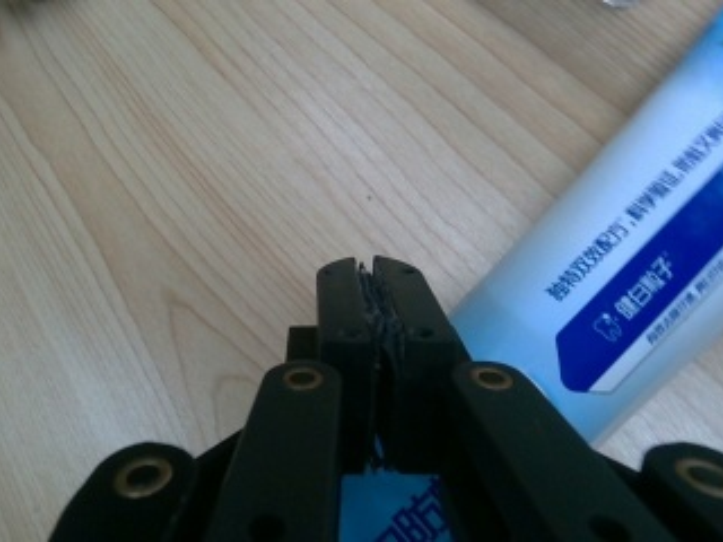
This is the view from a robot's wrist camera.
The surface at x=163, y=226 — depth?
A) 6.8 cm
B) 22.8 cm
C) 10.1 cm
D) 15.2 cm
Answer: D) 15.2 cm
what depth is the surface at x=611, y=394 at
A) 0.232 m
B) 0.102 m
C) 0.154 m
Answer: B) 0.102 m
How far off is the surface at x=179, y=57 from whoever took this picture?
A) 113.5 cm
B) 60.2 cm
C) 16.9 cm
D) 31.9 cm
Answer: C) 16.9 cm
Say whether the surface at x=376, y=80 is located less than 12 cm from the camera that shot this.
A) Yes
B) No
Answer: B) No
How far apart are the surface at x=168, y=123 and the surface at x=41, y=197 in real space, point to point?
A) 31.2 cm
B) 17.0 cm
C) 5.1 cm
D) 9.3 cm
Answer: C) 5.1 cm
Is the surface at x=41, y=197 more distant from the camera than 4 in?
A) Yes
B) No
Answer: A) Yes
